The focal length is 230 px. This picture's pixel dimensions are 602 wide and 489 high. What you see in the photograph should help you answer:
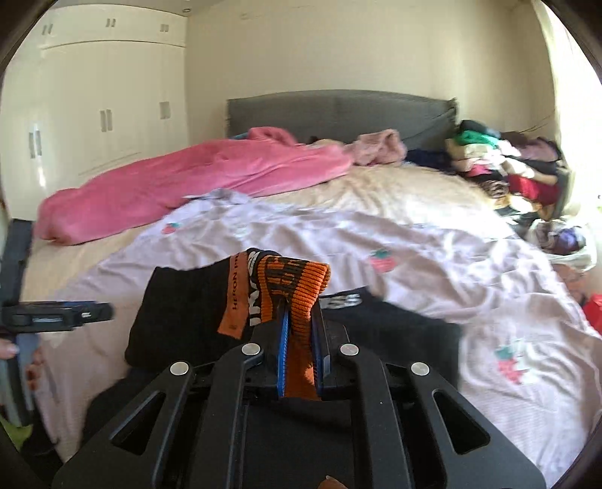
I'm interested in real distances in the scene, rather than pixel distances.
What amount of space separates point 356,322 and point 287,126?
79.07 inches

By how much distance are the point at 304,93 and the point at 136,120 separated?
5.629ft

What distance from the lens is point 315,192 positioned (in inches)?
34.65

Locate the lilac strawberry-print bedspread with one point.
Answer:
(433,256)

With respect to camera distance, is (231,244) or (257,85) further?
(257,85)

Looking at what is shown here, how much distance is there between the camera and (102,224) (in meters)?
0.63

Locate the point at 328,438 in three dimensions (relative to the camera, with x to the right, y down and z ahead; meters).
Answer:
(0.026, 0.173, 0.155)

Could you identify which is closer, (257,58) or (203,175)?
(203,175)

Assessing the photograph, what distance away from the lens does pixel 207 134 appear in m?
2.34

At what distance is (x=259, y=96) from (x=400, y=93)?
4.404 feet

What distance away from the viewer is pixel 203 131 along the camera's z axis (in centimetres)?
234.0

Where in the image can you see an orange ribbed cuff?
(297, 286)

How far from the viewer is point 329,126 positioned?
1784mm

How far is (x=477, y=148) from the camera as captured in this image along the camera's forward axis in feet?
3.65

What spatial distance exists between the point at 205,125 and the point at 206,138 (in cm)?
16.6

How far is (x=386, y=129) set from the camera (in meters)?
1.48

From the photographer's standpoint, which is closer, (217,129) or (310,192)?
(310,192)

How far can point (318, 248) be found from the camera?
1.489 feet

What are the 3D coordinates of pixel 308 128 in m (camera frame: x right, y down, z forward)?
(0.081, -1.047, 1.841)
